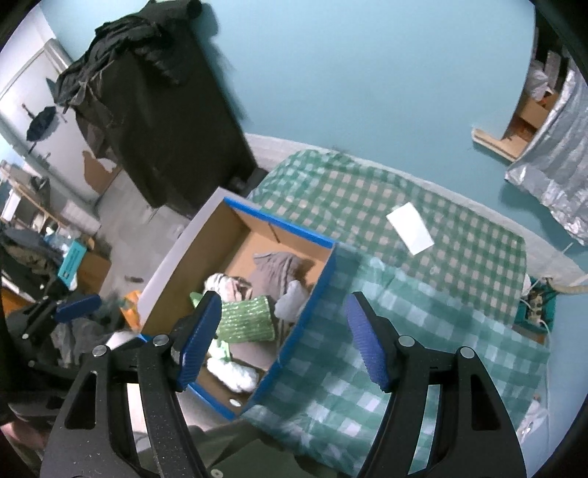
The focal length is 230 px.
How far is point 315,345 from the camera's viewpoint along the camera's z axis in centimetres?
36.3

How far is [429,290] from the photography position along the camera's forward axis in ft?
1.166

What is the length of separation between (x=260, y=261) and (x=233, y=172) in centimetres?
90.7

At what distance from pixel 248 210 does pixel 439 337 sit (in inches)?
16.51

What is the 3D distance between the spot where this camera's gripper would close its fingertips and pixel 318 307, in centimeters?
28.4

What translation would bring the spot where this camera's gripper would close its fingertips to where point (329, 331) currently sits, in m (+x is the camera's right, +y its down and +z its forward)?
(0.076, 0.128, 0.240)

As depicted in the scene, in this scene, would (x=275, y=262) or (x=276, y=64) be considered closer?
(x=275, y=262)

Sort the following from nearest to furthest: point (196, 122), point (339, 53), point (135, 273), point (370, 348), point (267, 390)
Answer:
point (370, 348) → point (267, 390) → point (339, 53) → point (196, 122) → point (135, 273)

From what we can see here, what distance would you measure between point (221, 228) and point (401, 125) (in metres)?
0.657

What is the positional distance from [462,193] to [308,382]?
86.5 cm

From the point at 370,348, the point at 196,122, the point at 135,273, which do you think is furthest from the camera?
the point at 135,273

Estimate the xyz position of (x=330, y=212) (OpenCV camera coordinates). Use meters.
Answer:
(0.176, -0.099, 0.862)

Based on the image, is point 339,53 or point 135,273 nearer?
point 339,53

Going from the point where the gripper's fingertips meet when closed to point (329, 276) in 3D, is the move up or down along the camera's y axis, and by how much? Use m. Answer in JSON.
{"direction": "down", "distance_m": 0.031}

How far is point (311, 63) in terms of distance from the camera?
0.576 metres

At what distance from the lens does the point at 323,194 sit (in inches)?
35.85

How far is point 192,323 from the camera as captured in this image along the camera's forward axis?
3.49 inches

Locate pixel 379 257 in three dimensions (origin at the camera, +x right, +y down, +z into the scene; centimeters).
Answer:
(32.7, 6.7, 73.4)

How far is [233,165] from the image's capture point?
114.7 centimetres

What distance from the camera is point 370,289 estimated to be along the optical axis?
0.386 meters

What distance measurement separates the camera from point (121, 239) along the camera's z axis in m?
1.609

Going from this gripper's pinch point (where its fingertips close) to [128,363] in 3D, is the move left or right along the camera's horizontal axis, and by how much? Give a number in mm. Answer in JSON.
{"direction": "left", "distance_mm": 63}

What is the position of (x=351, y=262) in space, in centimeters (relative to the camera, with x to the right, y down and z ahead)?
(12.5, 4.6, 41.6)

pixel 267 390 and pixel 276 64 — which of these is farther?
pixel 276 64

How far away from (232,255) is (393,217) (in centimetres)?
61.0

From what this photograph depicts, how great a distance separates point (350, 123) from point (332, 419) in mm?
877

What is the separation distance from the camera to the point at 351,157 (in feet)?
2.936
